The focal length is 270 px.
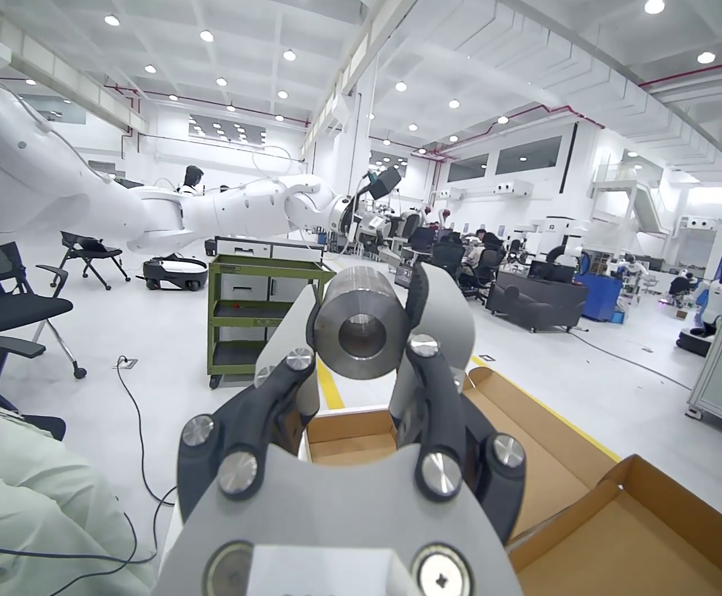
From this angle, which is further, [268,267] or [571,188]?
[571,188]

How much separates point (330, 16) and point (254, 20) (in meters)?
1.145

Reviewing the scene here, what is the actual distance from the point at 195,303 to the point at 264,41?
13.460ft

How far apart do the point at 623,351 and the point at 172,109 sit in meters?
9.246

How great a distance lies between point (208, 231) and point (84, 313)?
2657mm

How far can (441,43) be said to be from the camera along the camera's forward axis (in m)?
3.201

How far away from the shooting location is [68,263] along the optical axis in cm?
323.6

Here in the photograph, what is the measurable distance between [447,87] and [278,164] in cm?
400.2

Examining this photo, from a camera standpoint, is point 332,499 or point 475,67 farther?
point 475,67

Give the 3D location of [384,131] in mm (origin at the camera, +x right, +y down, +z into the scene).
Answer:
(548, -3981, 6259)

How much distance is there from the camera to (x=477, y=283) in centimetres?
424.4

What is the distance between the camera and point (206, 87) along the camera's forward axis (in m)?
5.158

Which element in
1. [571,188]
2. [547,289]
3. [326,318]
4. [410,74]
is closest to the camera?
[326,318]

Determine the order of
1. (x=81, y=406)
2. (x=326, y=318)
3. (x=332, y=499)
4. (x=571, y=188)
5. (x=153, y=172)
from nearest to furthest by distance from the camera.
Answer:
(x=332, y=499) < (x=326, y=318) < (x=81, y=406) < (x=571, y=188) < (x=153, y=172)

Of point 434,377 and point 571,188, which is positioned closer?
point 434,377

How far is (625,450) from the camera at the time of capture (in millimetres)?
1566

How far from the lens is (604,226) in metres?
5.046

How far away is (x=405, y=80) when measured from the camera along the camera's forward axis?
4.324 m

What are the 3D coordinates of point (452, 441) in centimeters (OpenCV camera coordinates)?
(2.2, 3.4, 6.5)

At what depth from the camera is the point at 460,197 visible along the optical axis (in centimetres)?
666.9

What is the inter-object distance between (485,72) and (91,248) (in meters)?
5.550

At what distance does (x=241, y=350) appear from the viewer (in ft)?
5.879

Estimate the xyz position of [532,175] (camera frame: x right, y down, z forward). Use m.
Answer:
(3.756, -2.686, 5.723)
